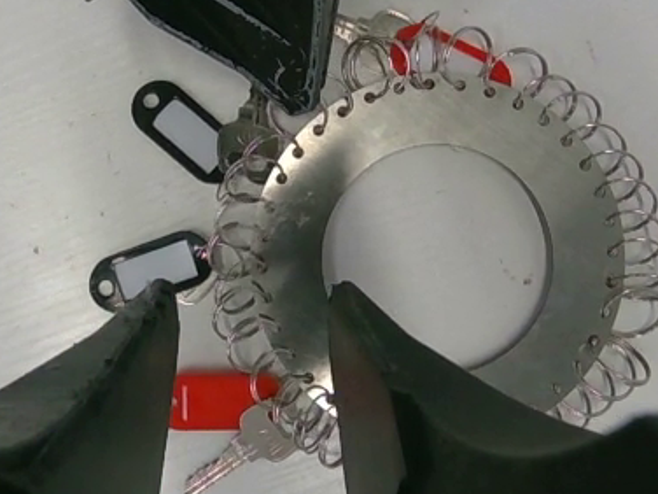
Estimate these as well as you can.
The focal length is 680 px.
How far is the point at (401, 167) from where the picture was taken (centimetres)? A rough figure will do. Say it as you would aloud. Twenty-six centimetres.
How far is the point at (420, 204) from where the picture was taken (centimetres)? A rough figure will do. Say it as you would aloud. Twenty-six centimetres.
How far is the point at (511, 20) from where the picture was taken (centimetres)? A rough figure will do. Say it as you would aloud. Twenty-seven centimetres.
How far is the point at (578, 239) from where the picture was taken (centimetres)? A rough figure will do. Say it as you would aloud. Twenty-seven centimetres.
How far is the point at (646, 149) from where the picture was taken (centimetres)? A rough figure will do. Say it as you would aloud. Twenty-seven centimetres.
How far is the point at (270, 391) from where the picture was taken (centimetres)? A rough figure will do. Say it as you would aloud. Twenty-six centimetres.
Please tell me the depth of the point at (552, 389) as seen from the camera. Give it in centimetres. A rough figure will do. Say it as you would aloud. Twenty-seven centimetres.
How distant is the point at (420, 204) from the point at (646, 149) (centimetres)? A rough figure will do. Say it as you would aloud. Nine centimetres.
